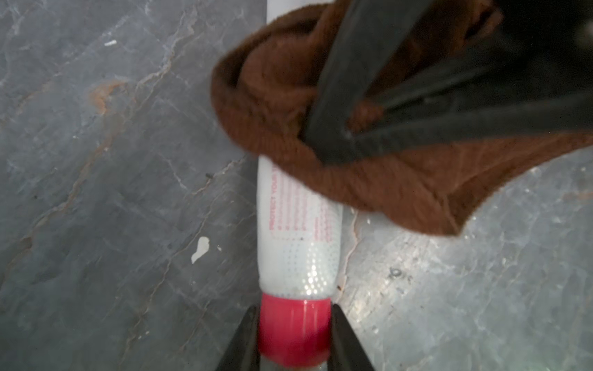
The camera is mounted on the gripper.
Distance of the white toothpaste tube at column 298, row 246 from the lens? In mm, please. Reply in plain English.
Estimated at 78 mm.
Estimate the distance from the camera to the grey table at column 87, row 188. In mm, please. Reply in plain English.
The camera is 105 mm from the grey table at column 87, row 188.
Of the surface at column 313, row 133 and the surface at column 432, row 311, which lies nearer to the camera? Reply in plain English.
I'd say the surface at column 313, row 133.
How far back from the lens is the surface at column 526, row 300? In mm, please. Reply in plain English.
It's 111 mm away.
